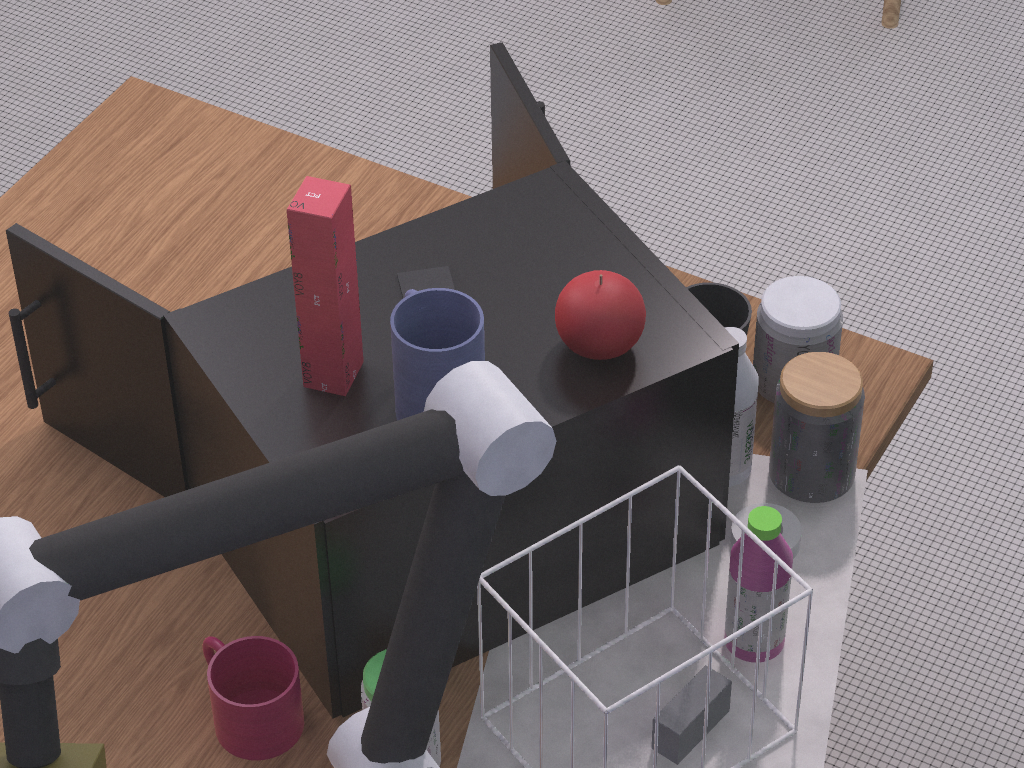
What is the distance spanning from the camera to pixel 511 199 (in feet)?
7.918

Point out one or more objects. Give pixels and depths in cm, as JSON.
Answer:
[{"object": "jar", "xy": [816, 427], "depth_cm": 240.1}]

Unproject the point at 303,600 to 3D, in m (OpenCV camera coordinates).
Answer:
(-0.185, 0.192, 2.234)

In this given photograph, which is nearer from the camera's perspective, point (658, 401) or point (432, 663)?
point (432, 663)

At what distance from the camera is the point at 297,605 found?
7.412 ft

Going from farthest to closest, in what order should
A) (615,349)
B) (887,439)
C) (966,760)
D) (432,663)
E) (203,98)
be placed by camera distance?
(203,98), (966,760), (887,439), (615,349), (432,663)

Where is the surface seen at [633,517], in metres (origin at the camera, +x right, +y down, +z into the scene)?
(0.113, 0.124, 2.341)

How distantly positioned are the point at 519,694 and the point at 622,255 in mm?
419

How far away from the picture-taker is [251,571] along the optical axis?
7.752 feet

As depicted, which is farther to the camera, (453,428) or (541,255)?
(541,255)

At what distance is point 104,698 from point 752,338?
79.0cm

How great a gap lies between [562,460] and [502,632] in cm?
20.7

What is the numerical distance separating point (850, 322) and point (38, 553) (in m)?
2.012

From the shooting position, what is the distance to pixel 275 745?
7.404 feet

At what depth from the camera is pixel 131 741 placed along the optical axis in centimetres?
228.2

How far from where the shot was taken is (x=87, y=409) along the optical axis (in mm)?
2493

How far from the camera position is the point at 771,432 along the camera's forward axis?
2554 millimetres

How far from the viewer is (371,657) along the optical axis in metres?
2.264
